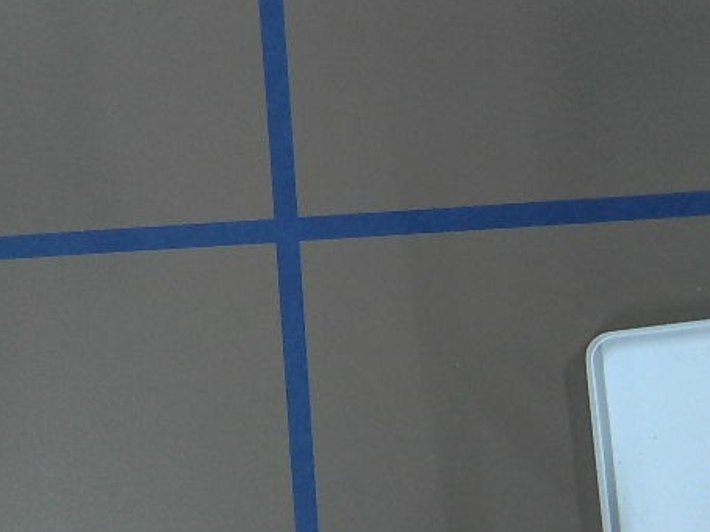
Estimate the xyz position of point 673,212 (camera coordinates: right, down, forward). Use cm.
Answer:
(12.9, -2.2, 30.1)

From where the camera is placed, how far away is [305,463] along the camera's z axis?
31.1 cm

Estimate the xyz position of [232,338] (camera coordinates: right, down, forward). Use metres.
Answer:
(-0.052, 0.031, 0.308)

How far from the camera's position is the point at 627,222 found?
11.88 inches

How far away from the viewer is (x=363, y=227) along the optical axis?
0.996ft

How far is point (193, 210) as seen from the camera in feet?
0.997

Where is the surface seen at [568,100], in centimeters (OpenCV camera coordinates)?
(8.6, -6.7, 29.9)

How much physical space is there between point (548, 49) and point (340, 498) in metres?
0.205

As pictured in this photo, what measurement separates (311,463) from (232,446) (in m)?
0.035

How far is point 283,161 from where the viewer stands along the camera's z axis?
0.991 feet

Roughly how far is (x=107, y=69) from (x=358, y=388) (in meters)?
0.171

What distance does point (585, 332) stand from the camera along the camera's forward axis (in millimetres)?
305

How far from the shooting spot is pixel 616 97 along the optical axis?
298 millimetres

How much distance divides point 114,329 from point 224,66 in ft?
0.396

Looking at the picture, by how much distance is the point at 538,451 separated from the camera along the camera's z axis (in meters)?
0.309

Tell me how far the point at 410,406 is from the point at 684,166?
5.81 inches

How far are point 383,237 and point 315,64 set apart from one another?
76mm

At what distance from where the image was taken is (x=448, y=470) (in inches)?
12.21
